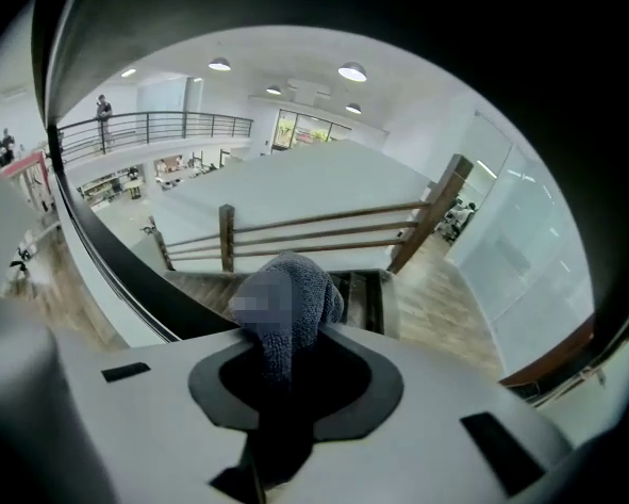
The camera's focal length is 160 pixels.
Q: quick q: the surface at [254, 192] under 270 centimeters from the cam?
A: Yes.
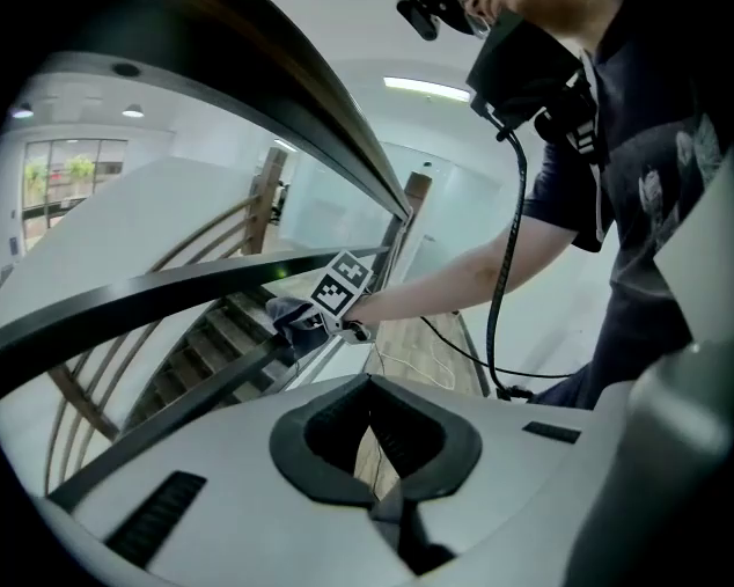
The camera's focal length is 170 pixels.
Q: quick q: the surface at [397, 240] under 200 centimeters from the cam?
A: Yes.
